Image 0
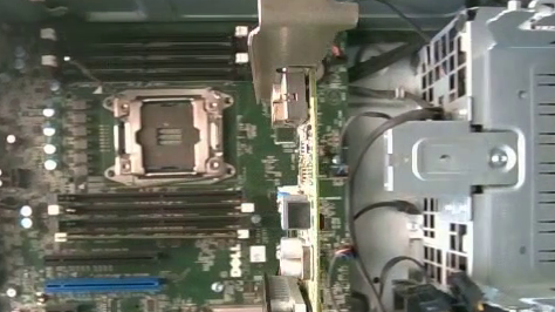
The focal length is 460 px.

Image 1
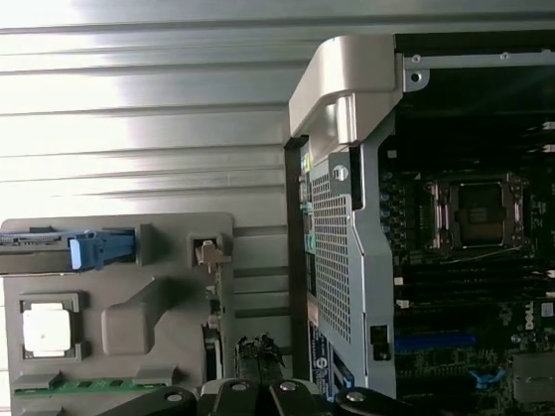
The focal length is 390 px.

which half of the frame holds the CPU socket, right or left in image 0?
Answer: Left
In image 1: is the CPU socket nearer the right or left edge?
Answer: Right
